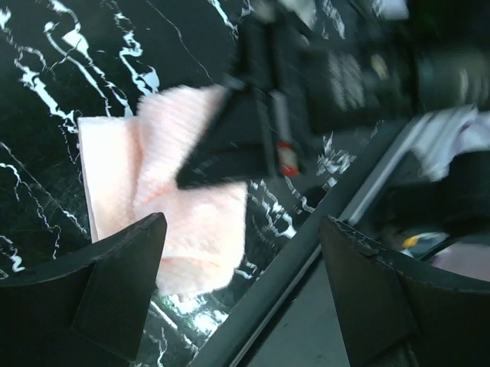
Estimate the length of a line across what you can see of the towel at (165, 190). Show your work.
Real span ≈ 13.8 cm
Edges: (152, 96), (180, 295)
Apparent span = sqrt((180 - 152)^2 + (295 - 96)^2) = 201 px
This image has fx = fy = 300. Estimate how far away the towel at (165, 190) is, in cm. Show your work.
Distance from the camera = focal length * real span / apparent span = 300 * 13.8 / 201 = 20.6 cm
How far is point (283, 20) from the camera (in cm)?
16.0
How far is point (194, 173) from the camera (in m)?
0.209
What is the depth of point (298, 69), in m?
0.161
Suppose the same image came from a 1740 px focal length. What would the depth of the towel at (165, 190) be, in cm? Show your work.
Distance from the camera = focal length * real span / apparent span = 1740 * 13.8 / 201 = 119.5 cm
